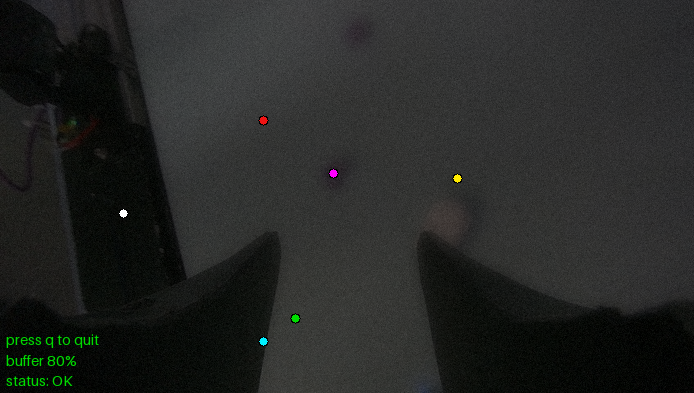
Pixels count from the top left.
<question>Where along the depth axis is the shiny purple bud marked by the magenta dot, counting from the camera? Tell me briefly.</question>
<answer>Around 386 mm.</answer>
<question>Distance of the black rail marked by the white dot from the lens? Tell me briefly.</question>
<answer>436 mm or so.</answer>
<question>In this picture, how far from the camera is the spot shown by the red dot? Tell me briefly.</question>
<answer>419 mm, roughly.</answer>
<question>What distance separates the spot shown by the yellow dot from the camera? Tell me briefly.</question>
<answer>About 362 mm.</answer>
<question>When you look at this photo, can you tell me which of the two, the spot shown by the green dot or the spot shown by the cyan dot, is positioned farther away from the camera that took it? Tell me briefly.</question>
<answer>I think the spot shown by the green dot.</answer>
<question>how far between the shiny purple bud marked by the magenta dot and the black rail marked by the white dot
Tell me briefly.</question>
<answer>Best guess: 273 mm.</answer>
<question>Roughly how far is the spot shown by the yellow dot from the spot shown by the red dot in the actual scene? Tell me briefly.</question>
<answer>~232 mm</answer>
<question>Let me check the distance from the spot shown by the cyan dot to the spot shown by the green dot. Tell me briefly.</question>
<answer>About 264 mm, straight-line.</answer>
